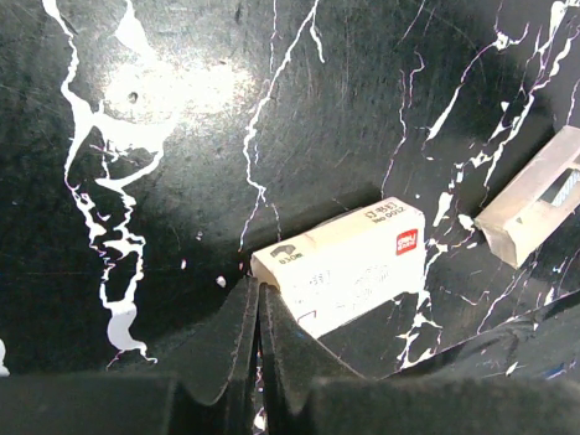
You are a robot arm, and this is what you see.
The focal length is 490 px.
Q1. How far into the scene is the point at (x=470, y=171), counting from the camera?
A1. 18.9 cm

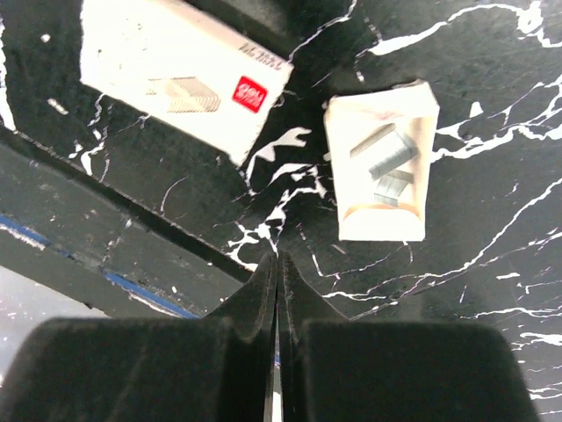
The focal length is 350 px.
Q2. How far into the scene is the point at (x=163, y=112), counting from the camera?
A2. 10.3 cm

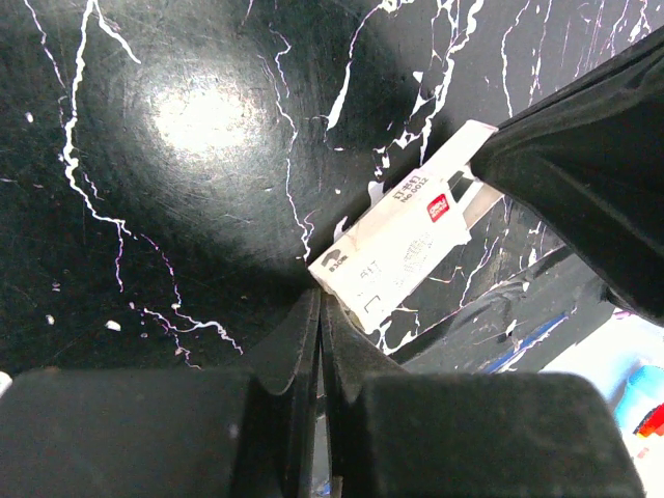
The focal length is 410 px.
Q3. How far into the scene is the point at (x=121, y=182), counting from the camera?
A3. 9.7 cm

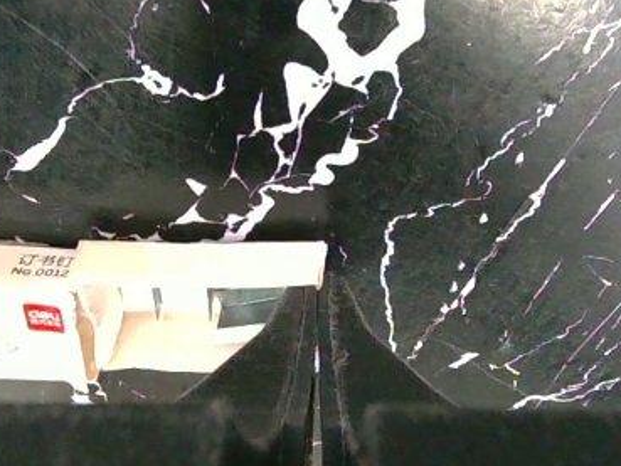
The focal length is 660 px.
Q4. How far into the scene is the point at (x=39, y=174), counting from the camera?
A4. 13.9 cm

